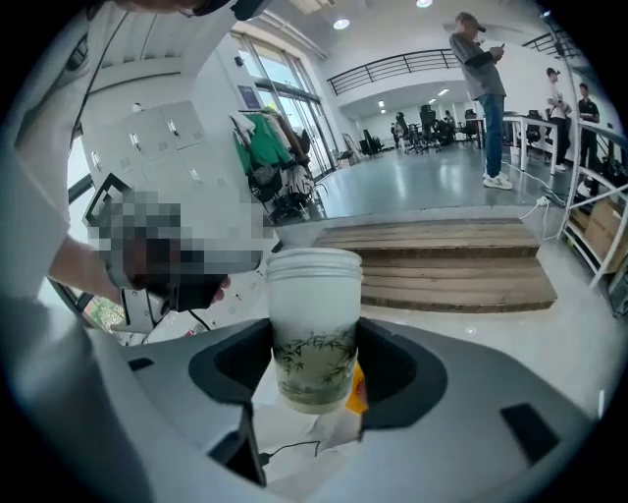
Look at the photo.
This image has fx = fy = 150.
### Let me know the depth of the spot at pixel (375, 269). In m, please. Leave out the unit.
0.96

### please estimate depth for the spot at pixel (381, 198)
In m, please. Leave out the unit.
1.39

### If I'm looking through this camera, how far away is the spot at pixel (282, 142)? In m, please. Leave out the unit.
1.50

